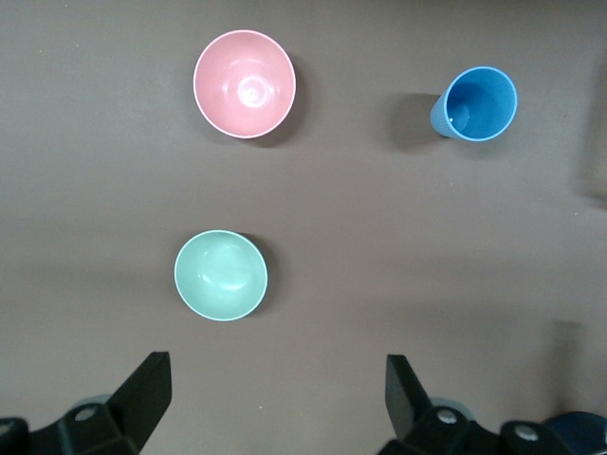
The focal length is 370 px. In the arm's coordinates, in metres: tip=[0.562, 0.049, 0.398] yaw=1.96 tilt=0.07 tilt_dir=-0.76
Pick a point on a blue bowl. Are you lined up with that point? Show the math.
Blue bowl: pixel (220, 267)
Going straight down, the gripper lands at: (312, 230)
Error right in the picture ≈ -0.144 m
Error up in the picture ≈ -0.059 m
Picture right, in the arm's axes = (cos(yaw), sin(yaw)) = (cos(1.96), sin(1.96)) = (-0.379, 0.925)
Picture up, in the arm's axes = (-sin(yaw), cos(yaw)) = (-0.925, -0.379)
Move = error right × picture right + error up × picture up = -0.144 × (-0.379, 0.925) + (-0.059) × (-0.925, -0.379) = (0.109, -0.111) m
Goal = tip + move = (0.562, 0.049) + (0.109, -0.111) = (0.671, -0.062) m
Distance to move = √(0.109² + (-0.111)²) = 0.156 m
Lined up (within 0.02 m)? 0.156 ≥ 0.02, so no
